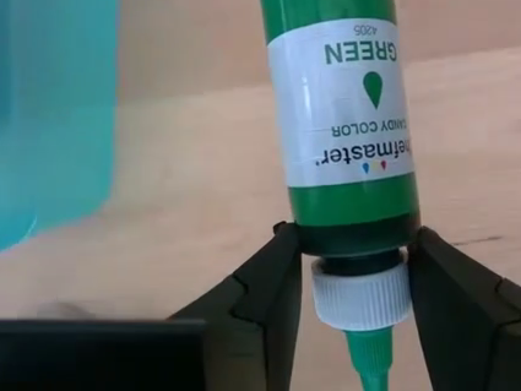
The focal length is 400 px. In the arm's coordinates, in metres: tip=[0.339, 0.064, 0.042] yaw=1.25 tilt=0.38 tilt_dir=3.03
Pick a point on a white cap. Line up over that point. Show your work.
White cap: pixel (362, 298)
Where the gripper would land: (351, 243)
Error right in the image: about 0.002 m
Error up in the image: about -0.010 m
Image right, in the arm's axes = (cos(yaw), sin(yaw)) = (cos(1.25), sin(1.25)) = (0.315, 0.949)
Image up, in the arm's axes = (-sin(yaw), cos(yaw)) = (-0.949, 0.315)
Move = error right * image right + error up * image up = 0.002 * (0.315, 0.949) + (-0.010) * (-0.949, 0.315) = (0.010, -0.001) m
New position = tip + move = (0.339, 0.064) + (0.010, -0.001) = (0.349, 0.063) m
Length of the move = sqrt(0.010^2 + (-0.001)^2) = 0.010 m
Already lined up (within 0.02 m)? 0.010 < 0.02, so yes
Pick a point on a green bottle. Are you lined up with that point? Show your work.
Green bottle: pixel (341, 85)
Where the gripper would land: (351, 243)
Error right in the image: about -0.002 m
Error up in the image: about 0.038 m
Image right, in the arm's axes = (cos(yaw), sin(yaw)) = (cos(1.25), sin(1.25)) = (0.315, 0.949)
Image up, in the arm's axes = (-sin(yaw), cos(yaw)) = (-0.949, 0.315)
Move = error right * image right + error up * image up = -0.002 * (0.315, 0.949) + 0.038 * (-0.949, 0.315) = (-0.037, 0.010) m
New position = tip + move = (0.339, 0.064) + (-0.037, 0.010) = (0.302, 0.074) m
Length of the move = sqrt((-0.037)^2 + 0.010^2) = 0.038 m
Lined up (within 0.02 m)? 0.038 >= 0.02, so no
